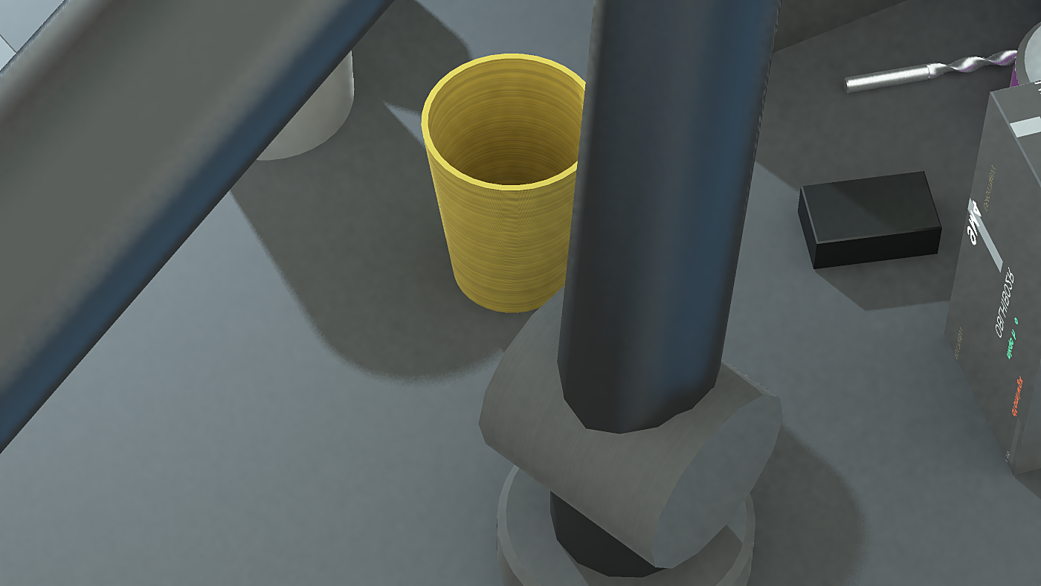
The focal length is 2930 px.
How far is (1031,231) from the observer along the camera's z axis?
4.096ft

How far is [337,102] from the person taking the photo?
1.461 metres

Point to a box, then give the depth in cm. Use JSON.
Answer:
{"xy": [869, 220], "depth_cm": 141.2}

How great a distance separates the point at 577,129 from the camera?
4.488 feet

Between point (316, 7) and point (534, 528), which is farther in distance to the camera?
point (534, 528)

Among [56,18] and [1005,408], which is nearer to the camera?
[56,18]

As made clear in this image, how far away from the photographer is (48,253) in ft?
2.463

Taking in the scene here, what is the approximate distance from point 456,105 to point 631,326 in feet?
0.847

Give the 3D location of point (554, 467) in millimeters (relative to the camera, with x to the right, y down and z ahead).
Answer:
(14, 72, 1215)

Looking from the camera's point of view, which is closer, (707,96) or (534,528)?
(707,96)

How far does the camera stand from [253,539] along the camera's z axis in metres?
1.327

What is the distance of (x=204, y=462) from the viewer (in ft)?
4.437

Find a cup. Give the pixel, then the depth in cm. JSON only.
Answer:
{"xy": [506, 145], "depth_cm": 140.0}

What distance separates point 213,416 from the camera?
1.368 meters

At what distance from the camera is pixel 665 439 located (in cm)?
118.4

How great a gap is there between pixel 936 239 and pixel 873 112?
0.095 metres

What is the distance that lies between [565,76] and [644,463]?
9.52 inches

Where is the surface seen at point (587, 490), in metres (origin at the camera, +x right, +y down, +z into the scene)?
(0.028, 0.081, 1.207)

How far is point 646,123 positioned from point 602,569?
279mm
